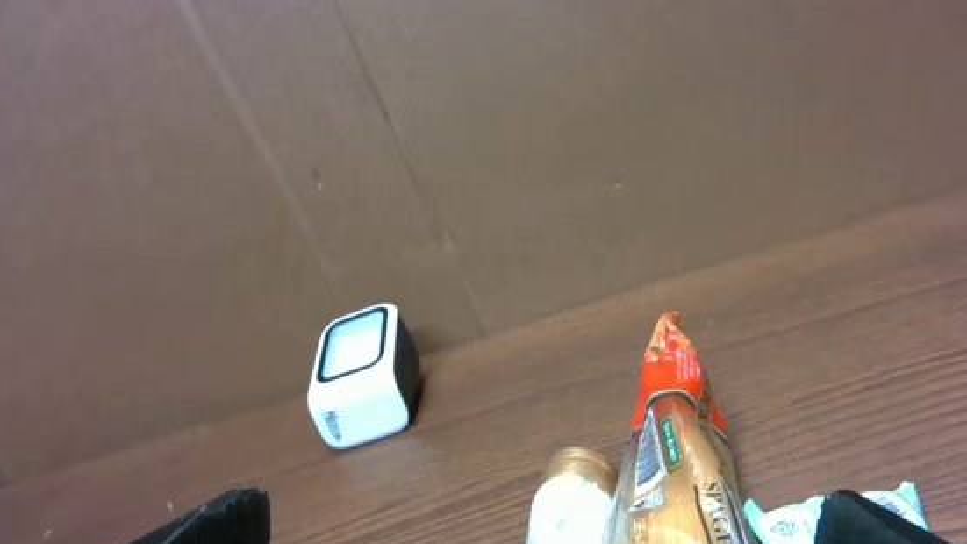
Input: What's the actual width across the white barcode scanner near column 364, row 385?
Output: Around 11.2 cm across.
